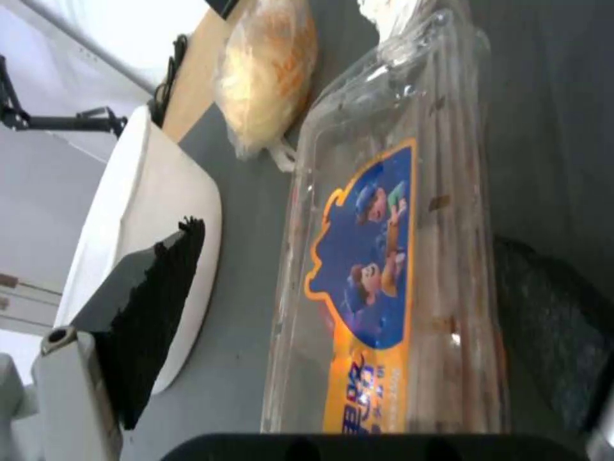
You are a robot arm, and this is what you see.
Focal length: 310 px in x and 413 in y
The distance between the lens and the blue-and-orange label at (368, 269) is 12.0 cm.
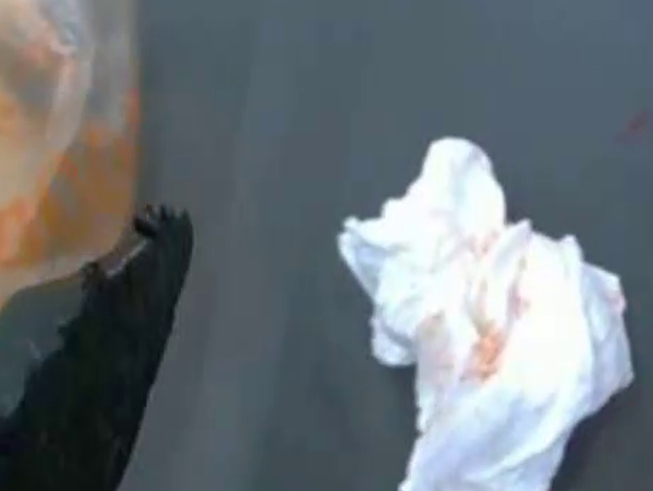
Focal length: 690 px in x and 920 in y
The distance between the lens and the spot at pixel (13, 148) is 13.0 cm.
